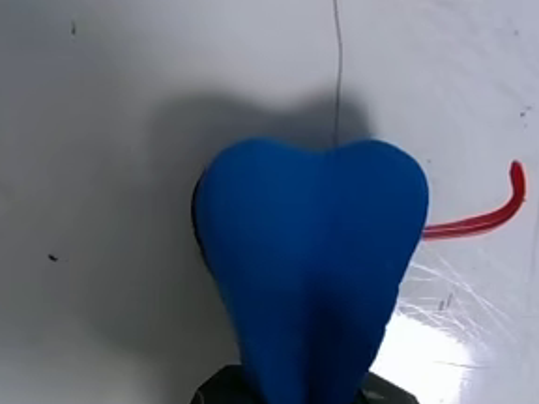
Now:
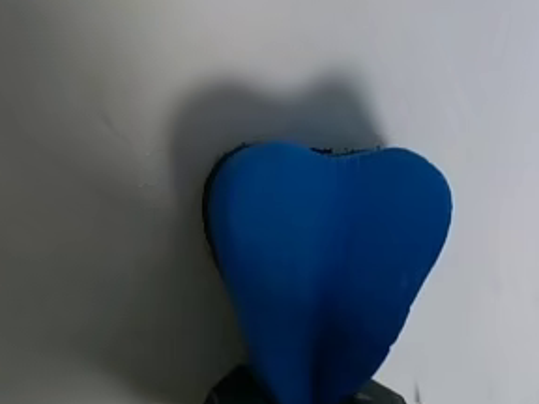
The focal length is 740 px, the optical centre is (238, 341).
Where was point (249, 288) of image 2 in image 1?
moved
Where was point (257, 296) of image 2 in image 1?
moved
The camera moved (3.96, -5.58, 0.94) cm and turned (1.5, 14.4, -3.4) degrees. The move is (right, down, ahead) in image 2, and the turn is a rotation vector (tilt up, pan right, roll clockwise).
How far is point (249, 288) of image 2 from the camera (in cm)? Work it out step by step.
In image 1: it moved, so can't triangulate
Depth by eye ≈ 10.6 cm
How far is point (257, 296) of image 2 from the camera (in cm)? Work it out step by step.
In image 1: it moved, so can't triangulate
Depth by eye ≈ 10.6 cm
